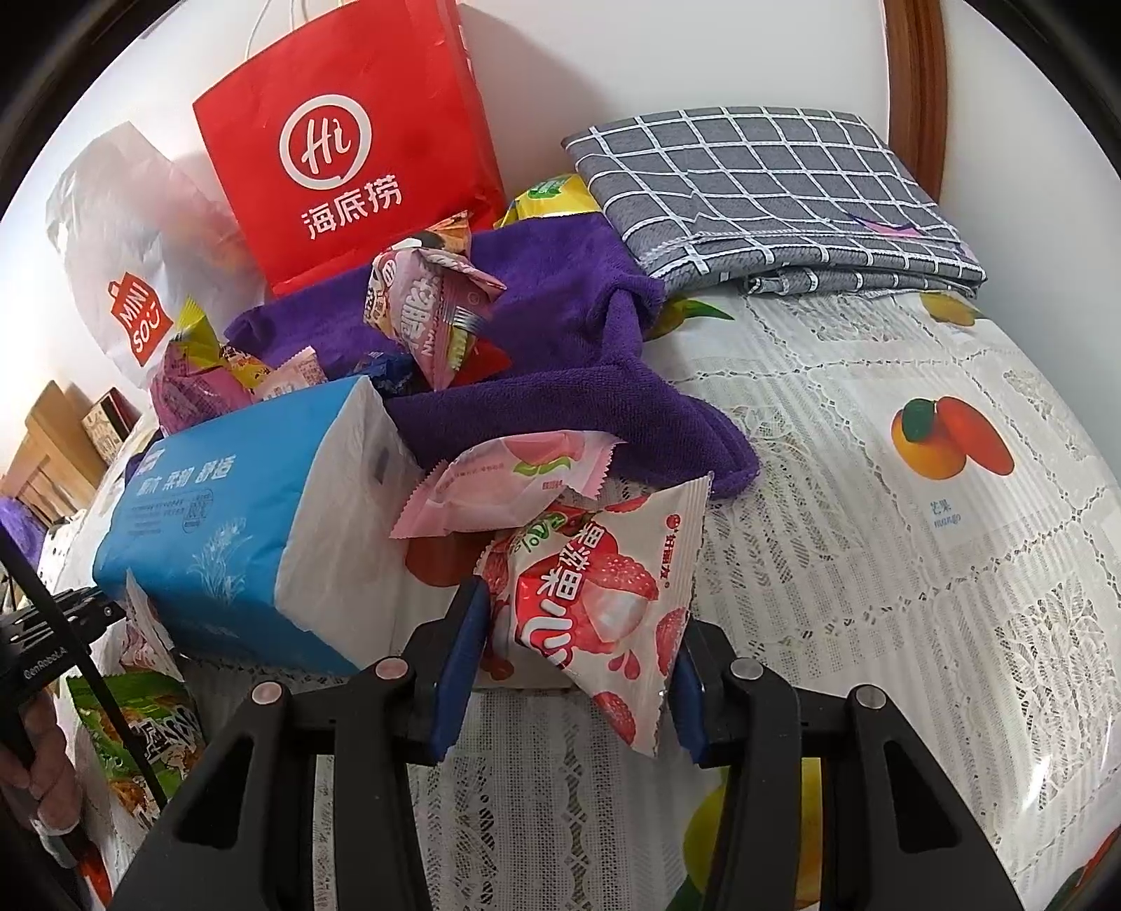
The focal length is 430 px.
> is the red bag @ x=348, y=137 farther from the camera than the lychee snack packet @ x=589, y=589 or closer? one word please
farther
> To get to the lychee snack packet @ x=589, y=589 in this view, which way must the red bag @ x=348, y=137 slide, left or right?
right
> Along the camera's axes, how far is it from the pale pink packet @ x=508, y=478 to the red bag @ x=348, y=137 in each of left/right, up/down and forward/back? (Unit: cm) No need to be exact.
left: 15, up: 26 and forward: 9
